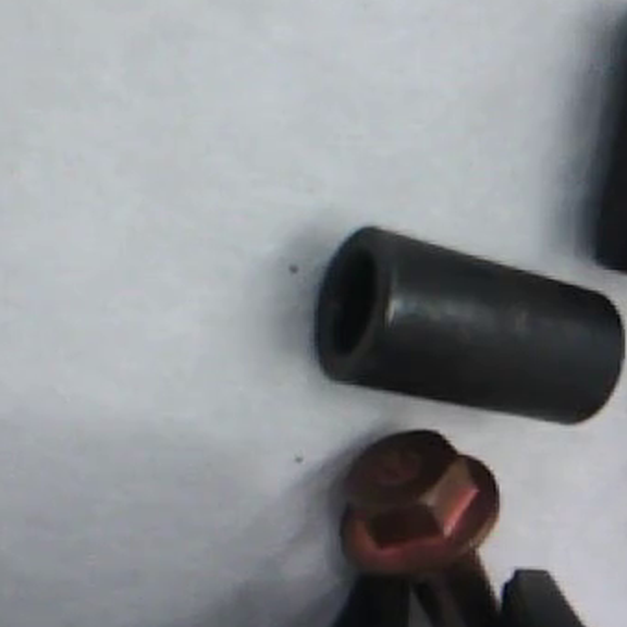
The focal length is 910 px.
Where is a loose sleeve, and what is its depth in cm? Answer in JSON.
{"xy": [468, 322], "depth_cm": 10.2}
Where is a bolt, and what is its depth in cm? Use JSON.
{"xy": [418, 500], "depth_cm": 10.6}
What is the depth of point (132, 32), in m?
0.091
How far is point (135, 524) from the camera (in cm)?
10.5
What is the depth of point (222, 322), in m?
0.103
